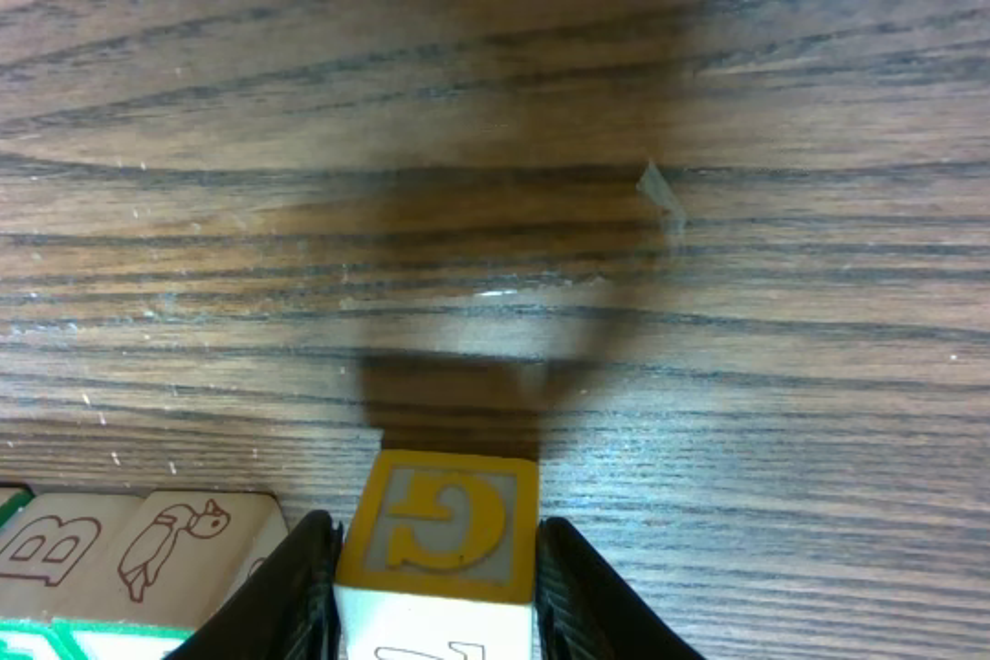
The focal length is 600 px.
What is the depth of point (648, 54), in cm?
7.2
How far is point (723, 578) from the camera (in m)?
0.115
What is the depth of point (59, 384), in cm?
11.5
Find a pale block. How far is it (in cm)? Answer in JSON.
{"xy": [435, 571], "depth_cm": 8.6}
